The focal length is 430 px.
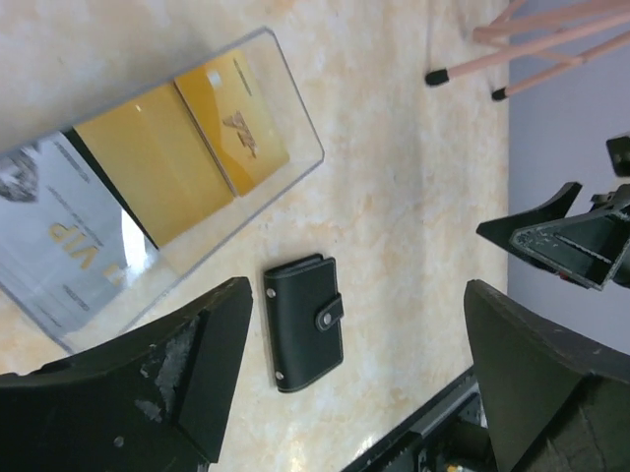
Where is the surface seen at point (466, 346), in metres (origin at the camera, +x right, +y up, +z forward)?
(0.239, -0.175, 0.650)

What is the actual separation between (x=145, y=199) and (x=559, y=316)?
0.772 meters

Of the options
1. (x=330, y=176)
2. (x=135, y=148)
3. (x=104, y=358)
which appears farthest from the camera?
(x=330, y=176)

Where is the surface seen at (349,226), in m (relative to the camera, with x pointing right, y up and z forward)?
(0.036, 0.010, 0.432)

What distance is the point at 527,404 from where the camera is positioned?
0.091 metres

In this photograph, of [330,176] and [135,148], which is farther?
[330,176]

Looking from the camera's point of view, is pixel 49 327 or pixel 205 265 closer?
pixel 49 327

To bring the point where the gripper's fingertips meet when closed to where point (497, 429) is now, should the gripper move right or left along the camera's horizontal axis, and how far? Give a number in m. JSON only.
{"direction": "right", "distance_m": 0.035}

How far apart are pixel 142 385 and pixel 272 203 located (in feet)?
0.928

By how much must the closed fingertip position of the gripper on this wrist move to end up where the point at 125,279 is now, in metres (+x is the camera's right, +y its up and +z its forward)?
(-0.120, -0.005, 0.102)

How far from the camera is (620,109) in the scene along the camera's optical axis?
0.654m

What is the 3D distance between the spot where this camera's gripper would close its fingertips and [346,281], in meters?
0.284

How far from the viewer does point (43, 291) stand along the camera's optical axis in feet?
0.723

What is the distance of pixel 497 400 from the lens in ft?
0.364

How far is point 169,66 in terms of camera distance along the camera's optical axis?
0.290m

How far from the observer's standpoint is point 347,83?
41.7 cm

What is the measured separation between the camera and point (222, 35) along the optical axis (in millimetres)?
317

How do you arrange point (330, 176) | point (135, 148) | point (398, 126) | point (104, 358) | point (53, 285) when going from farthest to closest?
point (398, 126) → point (330, 176) → point (135, 148) → point (53, 285) → point (104, 358)

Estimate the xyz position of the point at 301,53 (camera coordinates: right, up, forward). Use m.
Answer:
(-0.011, 0.159, 0.372)

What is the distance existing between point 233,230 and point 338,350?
0.157 meters

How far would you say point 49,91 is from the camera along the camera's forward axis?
0.243 meters

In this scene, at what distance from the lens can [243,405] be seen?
0.347 m

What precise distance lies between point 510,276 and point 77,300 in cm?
77.2

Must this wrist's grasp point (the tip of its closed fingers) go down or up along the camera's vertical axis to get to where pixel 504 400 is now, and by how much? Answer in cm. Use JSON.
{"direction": "down", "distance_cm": 2.3}

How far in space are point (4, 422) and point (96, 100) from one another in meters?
0.247

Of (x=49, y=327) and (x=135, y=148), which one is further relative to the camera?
(x=135, y=148)

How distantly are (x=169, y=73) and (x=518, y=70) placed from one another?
2.265 feet
